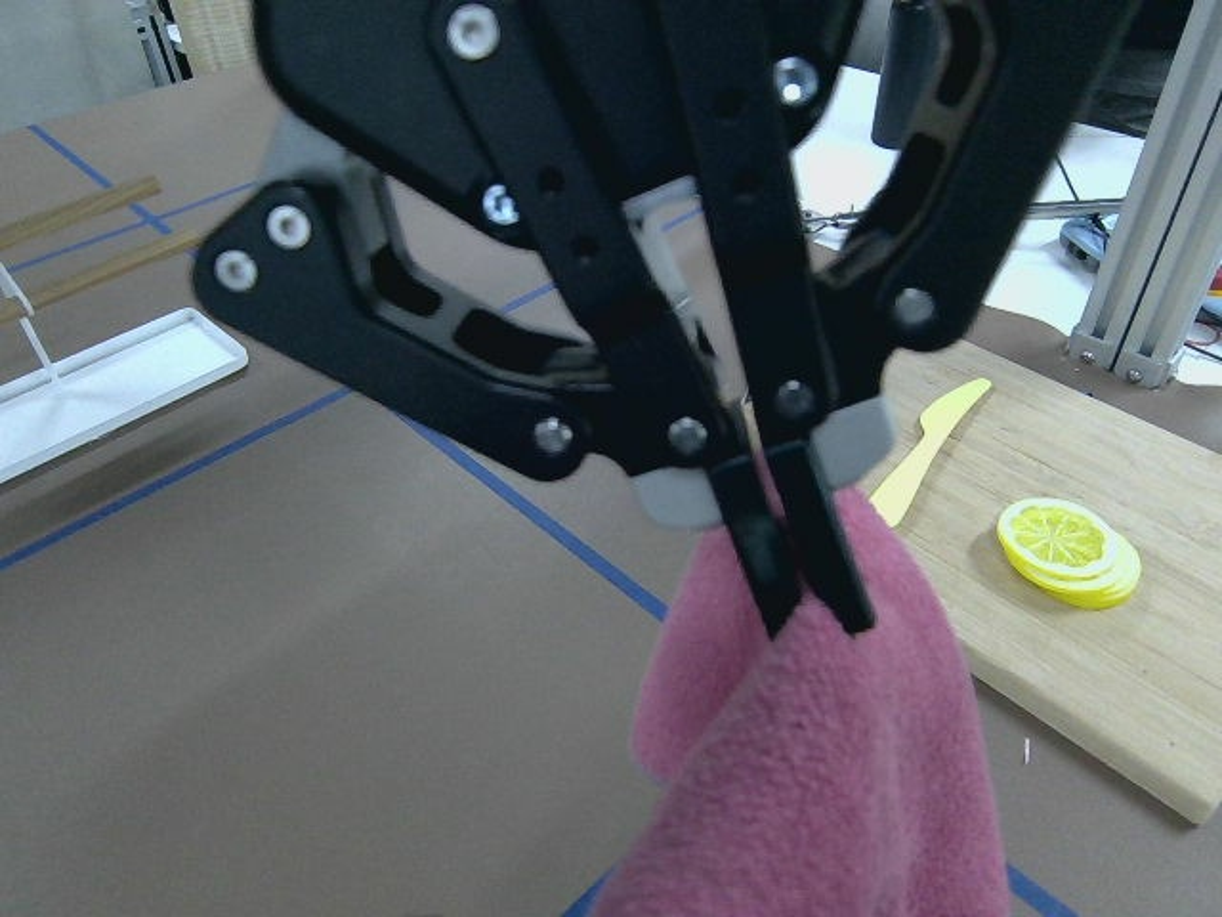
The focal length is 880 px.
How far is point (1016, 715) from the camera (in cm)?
43.0
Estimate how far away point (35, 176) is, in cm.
99.6
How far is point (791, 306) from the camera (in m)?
0.133
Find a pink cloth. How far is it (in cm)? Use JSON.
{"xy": [821, 753], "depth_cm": 15.2}
